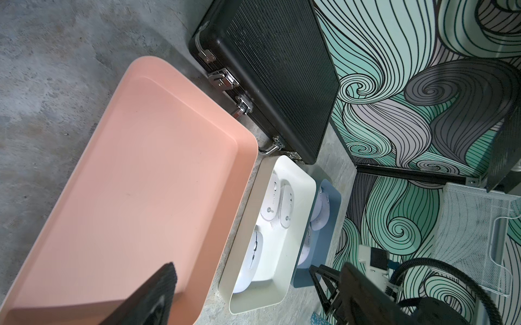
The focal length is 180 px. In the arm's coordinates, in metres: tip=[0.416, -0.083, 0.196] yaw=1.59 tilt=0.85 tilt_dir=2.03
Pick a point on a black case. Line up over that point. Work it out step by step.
Black case: at (261, 38)
Spot straight below the gripper: (148, 194)
Gap right in the image ≈ 0.127 m
Gap up in the image ≈ 0.184 m
Image right, in the arm's axes = (cos(yaw), sin(yaw)) = (cos(1.59), sin(1.59)) = (-0.019, 1.000)
Image up, in the arm's axes = (-sin(yaw), cos(yaw)) = (-1.000, -0.019)
Move = gap right · image right + gap up · image up = 0.127 · (-0.019, 1.000) + 0.184 · (-1.000, -0.019) = (-0.186, 0.124) m
Target = tip + move = (0.416, -0.083) + (-0.186, 0.124) = (0.230, 0.041) m
Distance to move = √((-0.186)² + 0.124²) = 0.224 m
Lined up before the move (within 0.02 m)? 0.224 ≥ 0.02, so no
